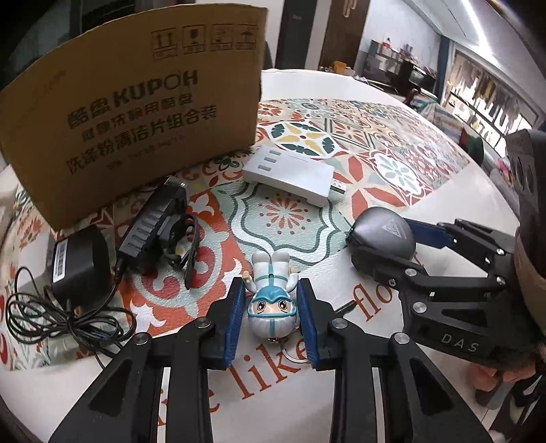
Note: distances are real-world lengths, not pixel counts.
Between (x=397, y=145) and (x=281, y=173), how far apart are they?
0.259m

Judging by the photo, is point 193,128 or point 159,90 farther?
point 193,128

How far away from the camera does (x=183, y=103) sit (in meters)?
0.127

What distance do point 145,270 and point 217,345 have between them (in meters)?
0.086

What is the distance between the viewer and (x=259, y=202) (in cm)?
17.1

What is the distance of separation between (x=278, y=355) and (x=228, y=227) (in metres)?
0.095

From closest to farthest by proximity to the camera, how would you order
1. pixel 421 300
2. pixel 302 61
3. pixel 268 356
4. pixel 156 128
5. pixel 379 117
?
pixel 421 300 < pixel 268 356 < pixel 156 128 < pixel 379 117 < pixel 302 61

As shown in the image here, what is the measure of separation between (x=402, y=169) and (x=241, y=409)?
0.313 m

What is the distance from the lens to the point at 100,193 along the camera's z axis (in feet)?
0.436

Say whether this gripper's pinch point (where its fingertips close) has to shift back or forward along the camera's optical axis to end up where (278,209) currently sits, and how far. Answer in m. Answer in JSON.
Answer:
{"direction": "forward", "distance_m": 0.038}

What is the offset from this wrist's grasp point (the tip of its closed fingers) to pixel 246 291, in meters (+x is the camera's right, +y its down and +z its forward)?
(-0.014, 0.001, -0.007)

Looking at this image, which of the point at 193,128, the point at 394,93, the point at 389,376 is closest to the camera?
the point at 389,376

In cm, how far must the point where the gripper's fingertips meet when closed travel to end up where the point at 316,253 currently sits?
4.3

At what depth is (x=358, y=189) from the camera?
7.74 inches

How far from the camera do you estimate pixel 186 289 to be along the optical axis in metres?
0.122

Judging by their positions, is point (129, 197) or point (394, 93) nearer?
point (129, 197)

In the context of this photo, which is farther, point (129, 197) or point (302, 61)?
point (302, 61)

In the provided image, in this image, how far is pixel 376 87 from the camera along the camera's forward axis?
226.2 cm

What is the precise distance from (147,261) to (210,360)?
0.081m

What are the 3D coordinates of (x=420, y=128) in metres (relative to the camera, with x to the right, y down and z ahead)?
(0.404, -0.279, 0.406)

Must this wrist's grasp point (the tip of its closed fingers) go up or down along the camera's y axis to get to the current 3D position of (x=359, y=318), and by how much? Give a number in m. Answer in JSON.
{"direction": "down", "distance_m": 0.023}

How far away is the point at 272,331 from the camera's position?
0.312ft

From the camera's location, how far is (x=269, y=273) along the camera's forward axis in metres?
0.116

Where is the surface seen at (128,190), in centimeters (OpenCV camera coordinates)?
(-12.6, -3.7, 15.2)

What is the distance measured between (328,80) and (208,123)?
1.840 feet

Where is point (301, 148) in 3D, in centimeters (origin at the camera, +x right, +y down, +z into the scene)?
(3.6, -9.6, 22.8)

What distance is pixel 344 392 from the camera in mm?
44
